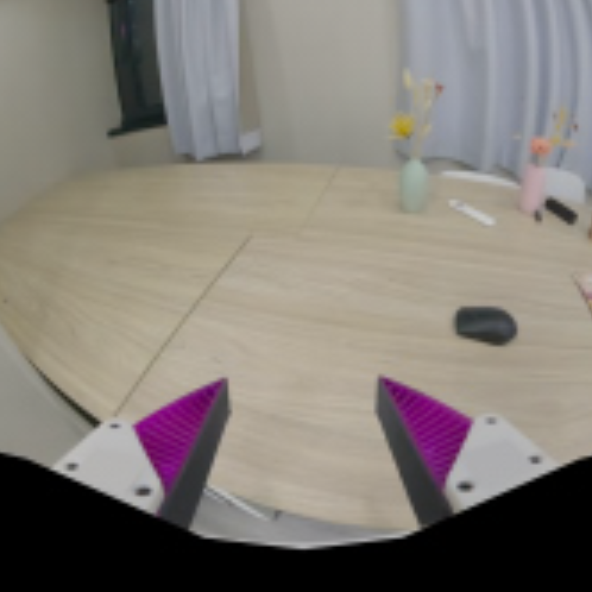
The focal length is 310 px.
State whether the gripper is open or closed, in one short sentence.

The gripper is open.

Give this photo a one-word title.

Tabletop

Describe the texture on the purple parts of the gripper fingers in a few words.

Ridged with parallel lines

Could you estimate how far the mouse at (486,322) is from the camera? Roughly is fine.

The camera is 0.40 metres from the mouse at (486,322).

